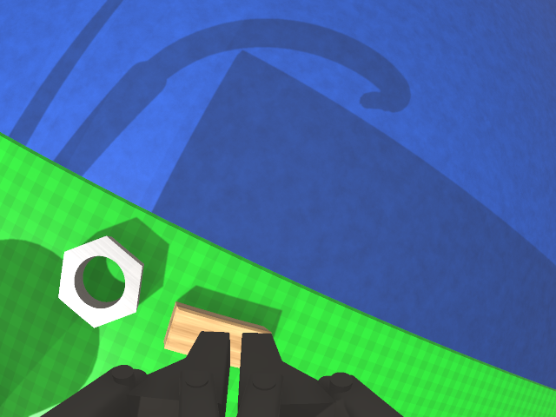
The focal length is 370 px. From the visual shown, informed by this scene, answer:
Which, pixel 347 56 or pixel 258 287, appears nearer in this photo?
pixel 258 287

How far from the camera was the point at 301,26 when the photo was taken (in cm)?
130.9

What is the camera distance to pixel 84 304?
15.3 cm

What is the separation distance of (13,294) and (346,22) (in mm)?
1521

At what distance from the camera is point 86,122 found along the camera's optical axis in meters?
1.04

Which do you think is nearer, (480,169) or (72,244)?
(72,244)

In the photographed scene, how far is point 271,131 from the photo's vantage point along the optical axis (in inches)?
48.27

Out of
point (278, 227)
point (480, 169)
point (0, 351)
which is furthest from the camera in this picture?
point (480, 169)

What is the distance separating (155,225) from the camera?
0.19m

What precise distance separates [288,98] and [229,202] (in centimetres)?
42.3

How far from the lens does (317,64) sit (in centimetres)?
131.0

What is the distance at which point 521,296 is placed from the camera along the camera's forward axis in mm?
1563

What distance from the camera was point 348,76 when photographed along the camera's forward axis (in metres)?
1.35

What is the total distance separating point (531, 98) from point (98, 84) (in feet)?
7.13

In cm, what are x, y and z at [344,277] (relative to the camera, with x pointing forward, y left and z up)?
(125.8, -23.0, -23.8)

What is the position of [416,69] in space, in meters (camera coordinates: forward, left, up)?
(1.464, -0.606, 0.601)

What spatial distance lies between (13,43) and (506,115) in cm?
219.8
